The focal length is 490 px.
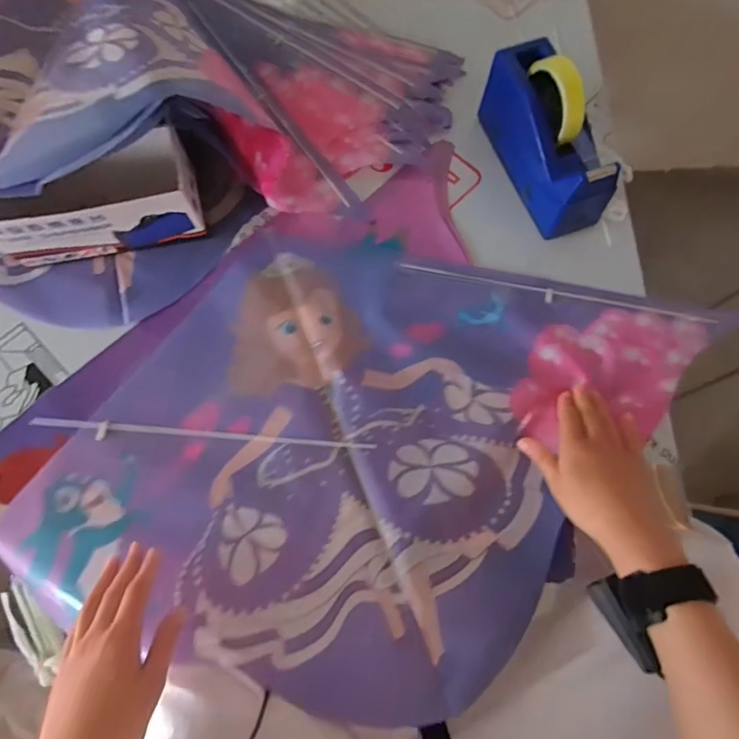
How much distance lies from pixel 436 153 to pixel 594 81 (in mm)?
260

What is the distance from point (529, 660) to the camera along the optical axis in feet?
1.664

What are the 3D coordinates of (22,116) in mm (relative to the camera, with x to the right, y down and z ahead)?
(-332, -242, 466)

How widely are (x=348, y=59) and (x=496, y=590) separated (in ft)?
2.131

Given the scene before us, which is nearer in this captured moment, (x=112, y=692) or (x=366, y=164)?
(x=112, y=692)

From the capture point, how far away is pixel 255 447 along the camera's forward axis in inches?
19.59

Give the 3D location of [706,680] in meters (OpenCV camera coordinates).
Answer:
(0.213, 0.197, 0.308)

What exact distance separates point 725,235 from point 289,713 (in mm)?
1457

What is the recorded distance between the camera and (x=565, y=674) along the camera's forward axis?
42.3 centimetres

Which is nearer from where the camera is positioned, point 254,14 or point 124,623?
point 124,623

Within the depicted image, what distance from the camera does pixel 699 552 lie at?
1.581 feet

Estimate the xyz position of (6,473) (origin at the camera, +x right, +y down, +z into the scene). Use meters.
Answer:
(-0.368, 0.105, 0.495)

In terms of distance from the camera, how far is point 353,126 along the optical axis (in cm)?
60.4

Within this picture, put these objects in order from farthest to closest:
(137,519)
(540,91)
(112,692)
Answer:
(540,91), (137,519), (112,692)

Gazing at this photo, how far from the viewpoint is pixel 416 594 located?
1.490ft

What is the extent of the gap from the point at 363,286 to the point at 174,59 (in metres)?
0.294

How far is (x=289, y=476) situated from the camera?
0.487 metres

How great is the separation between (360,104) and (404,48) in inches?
4.82

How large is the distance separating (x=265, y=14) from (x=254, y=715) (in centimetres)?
80.1

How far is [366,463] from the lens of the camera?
0.490m

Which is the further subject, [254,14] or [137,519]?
[254,14]

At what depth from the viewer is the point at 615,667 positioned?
1.309 ft

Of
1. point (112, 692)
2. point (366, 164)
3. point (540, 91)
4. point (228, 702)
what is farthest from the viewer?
point (366, 164)
